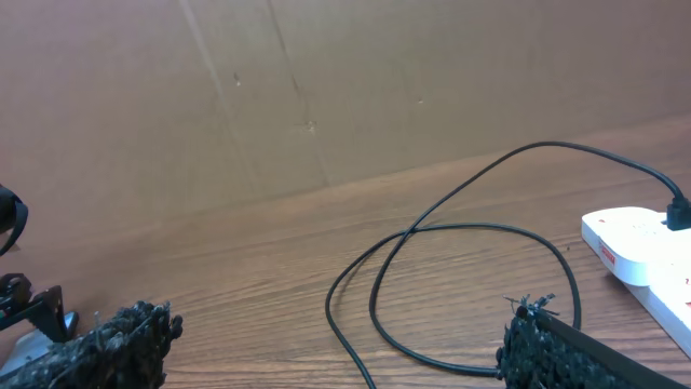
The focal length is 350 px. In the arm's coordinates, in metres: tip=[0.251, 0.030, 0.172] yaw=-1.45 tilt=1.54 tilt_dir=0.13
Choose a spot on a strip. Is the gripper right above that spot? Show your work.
Strip: pixel (637, 243)
Spot straight below the gripper: below the picture
Offset right in the picture: about 0.196 m
Offset up in the picture: about 0.157 m
Picture right, in the arm's axes = (cos(yaw), sin(yaw)) = (cos(-1.45), sin(-1.45)) = (0.121, -0.993)
Picture up, in the arm's axes = (-sin(yaw), cos(yaw)) = (0.993, 0.121)
Move = offset right * picture right + offset up * picture up = 0.196 * (0.121, -0.993) + 0.157 * (0.993, 0.121) = (0.180, -0.176) m
New position = tip + move = (0.251, 0.030) + (0.180, -0.176) = (0.431, -0.146) m
Length of the move = sqrt(0.180^2 + (-0.176)^2) = 0.252 m
Lined up (within 0.02 m)? 0.252 >= 0.02, so no
